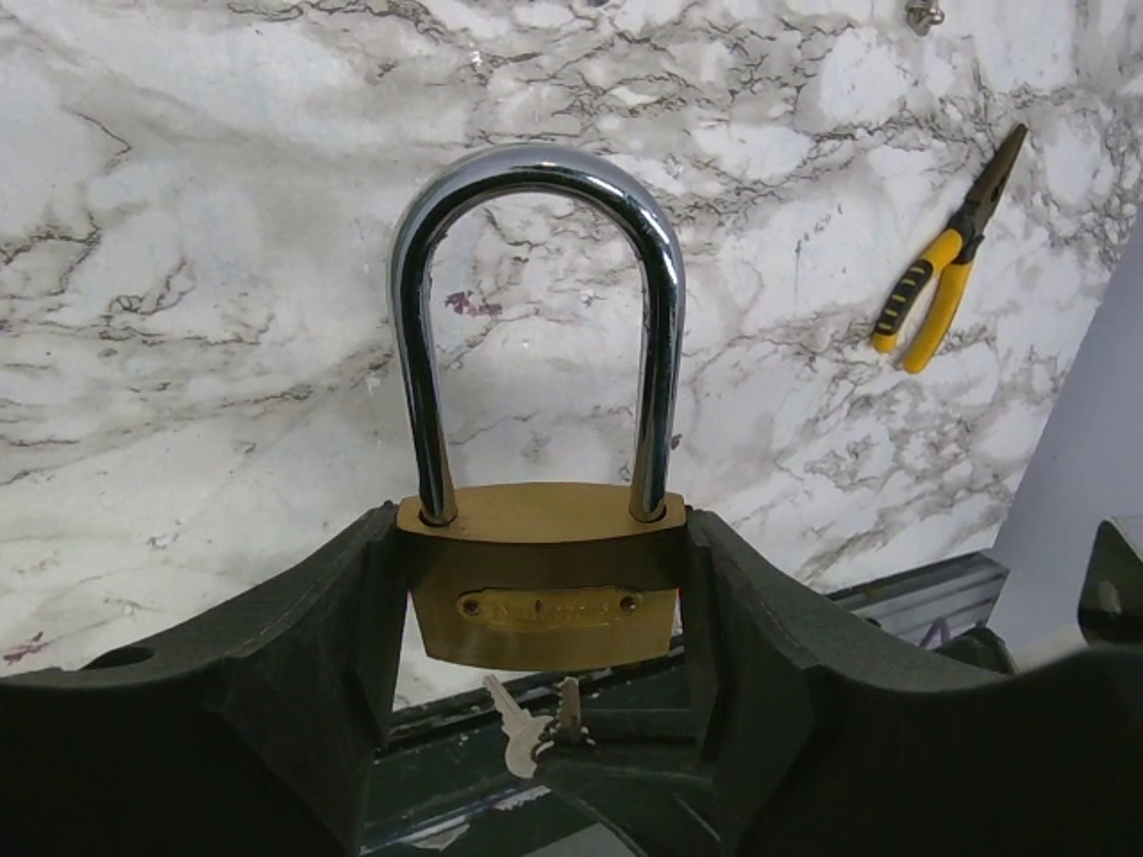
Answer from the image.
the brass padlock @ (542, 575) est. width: 4.6 cm.
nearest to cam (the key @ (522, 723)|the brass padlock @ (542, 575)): The brass padlock.
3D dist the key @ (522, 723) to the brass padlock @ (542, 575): 9.2 cm.
